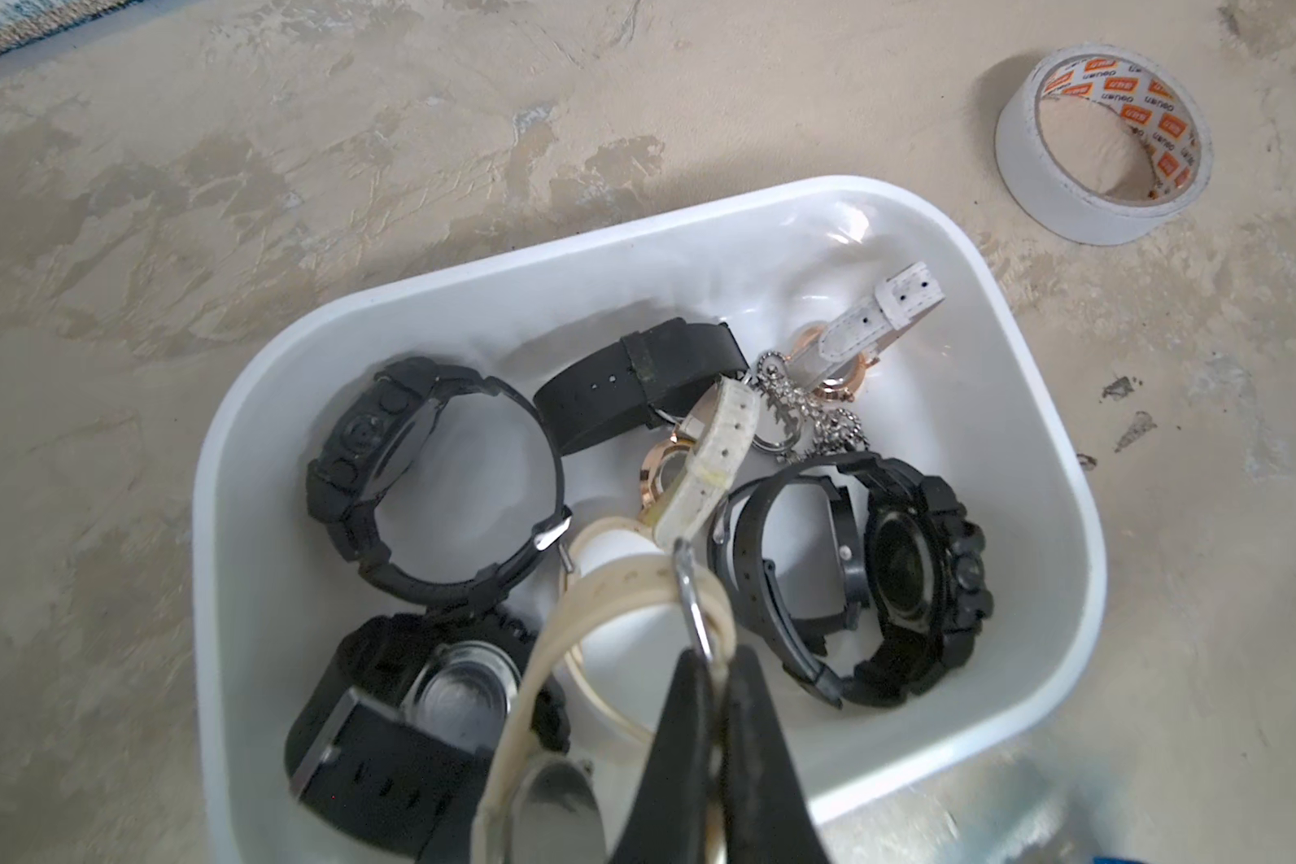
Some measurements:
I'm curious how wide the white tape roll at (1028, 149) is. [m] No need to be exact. Somewhere near 0.09 m.
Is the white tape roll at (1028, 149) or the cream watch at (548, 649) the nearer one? The cream watch is closer to the camera.
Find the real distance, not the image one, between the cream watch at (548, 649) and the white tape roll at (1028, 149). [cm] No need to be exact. The distance is about 27 cm.
